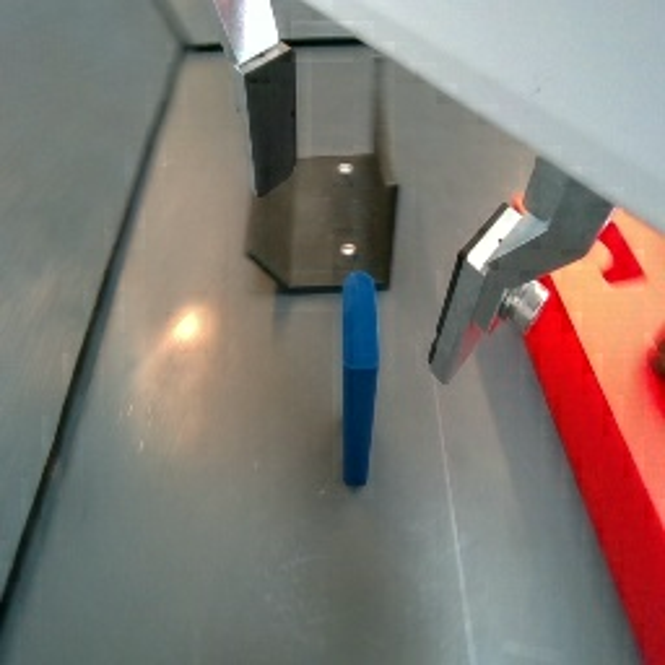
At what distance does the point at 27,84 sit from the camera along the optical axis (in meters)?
0.330

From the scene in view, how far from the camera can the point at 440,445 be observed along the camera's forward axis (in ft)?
0.839

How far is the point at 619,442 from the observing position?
8.01 inches

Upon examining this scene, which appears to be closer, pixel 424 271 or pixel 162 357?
pixel 162 357

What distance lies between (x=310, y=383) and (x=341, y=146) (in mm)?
200

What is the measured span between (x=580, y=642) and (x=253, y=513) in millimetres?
181

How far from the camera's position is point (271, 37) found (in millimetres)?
140

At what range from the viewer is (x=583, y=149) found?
63 mm

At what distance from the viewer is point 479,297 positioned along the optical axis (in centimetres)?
10.4

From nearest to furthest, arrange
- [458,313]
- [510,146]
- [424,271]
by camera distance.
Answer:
[458,313], [424,271], [510,146]

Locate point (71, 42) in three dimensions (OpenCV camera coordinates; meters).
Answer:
(-0.237, -0.205, 0.376)

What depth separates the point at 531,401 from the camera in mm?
266

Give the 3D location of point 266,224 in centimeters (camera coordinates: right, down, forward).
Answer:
(-4.5, -6.3, 31.1)

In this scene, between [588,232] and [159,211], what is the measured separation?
0.354 meters

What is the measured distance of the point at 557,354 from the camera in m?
0.249

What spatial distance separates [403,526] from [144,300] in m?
0.231

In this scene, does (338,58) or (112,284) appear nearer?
(112,284)

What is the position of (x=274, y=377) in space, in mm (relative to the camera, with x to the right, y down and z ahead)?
(-35, 22, 283)

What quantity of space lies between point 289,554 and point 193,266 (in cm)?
19.2

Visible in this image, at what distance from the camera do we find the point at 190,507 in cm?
24.5

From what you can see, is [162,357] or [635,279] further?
[162,357]

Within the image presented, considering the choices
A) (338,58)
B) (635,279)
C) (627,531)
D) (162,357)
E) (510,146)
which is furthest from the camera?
(338,58)

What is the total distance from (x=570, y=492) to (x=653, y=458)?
0.172ft
